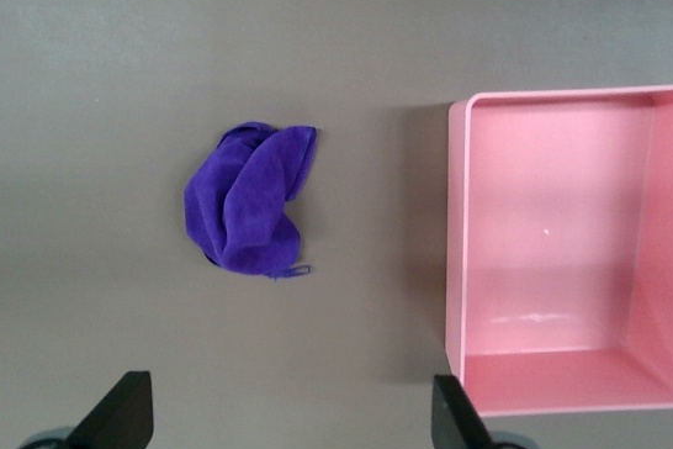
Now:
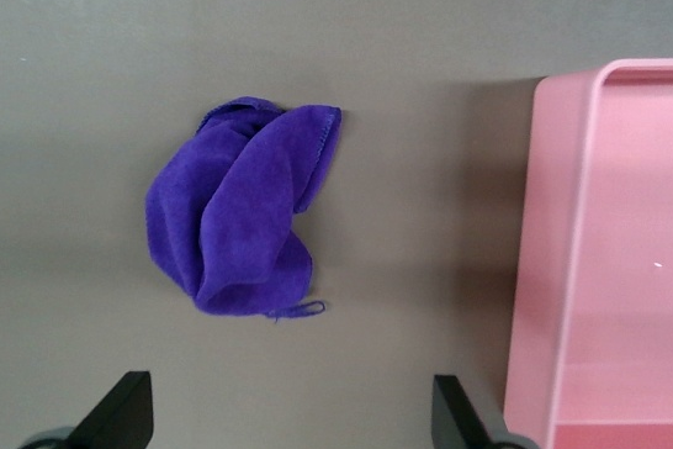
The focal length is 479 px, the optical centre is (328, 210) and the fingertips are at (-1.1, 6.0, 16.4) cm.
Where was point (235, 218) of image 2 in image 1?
[246, 202]
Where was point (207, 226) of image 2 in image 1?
[228, 206]
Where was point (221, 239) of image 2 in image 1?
[237, 215]
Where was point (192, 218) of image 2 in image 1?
[218, 203]
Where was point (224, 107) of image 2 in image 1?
[236, 129]
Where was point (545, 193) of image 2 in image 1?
[454, 184]
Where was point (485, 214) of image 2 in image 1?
[420, 201]
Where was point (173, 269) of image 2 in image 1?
[204, 239]
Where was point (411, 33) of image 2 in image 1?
[362, 74]
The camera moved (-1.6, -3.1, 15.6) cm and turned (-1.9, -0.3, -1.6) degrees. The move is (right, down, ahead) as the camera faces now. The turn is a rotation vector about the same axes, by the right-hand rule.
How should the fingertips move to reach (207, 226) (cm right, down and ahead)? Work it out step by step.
In image 1: (228, 206)
Lens distortion: small
With the camera's turn undone = (228, 206) rotated by (1.9, 0.3, 1.6) degrees = (231, 187)
Shift in y = 187 - 226 = -39 px
Pixels from centre = 187 - 210 = -23 px
Depth = (focal length * move down - pixels from centre * move ahead) / shift = (479 * (-3.1) - (-23) * 15.6) / (-39) = (-1484.9 - (-358.8)) / (-39) = -1126.1 / (-39) = 28.9 cm
Right of the camera = (x - centre x) * depth / focal length = (207 - 328) * 28.9 / 479 = -7.3 cm
Down from the camera = (y - centre y) * depth / focal length = (226 - 210) * 28.9 / 479 = 1.0 cm
Offset = (right, down, depth) - fingertips = (-7.3, 1.0, 28.9) - (-1.1, 6.0, 16.4) = (-6.2, -5.0, 12.5) cm
Between the fingers? no
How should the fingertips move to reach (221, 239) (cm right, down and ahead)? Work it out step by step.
In image 1: (237, 215)
Lens distortion: small
With the camera's turn undone = (237, 215) rotated by (1.9, 0.3, 1.6) degrees = (240, 197)
Shift in y = 197 - 239 = -42 px
Pixels from centre = 197 - 210 = -13 px
Depth = (focal length * move down - pixels from centre * move ahead) / shift = (479 * (-3.1) - (-13) * 15.6) / (-42) = (-1484.9 - (-202.8)) / (-42) = -1282.1 / (-42) = 30.5 cm
Right of the camera = (x - centre x) * depth / focal length = (221 - 328) * 30.5 / 479 = -6.8 cm
Down from the camera = (y - centre y) * depth / focal length = (239 - 210) * 30.5 / 479 = 1.8 cm
Offset = (right, down, depth) - fingertips = (-6.8, 1.8, 30.5) - (-1.1, 6.0, 16.4) = (-5.7, -4.2, 14.1) cm
Between the fingers? no
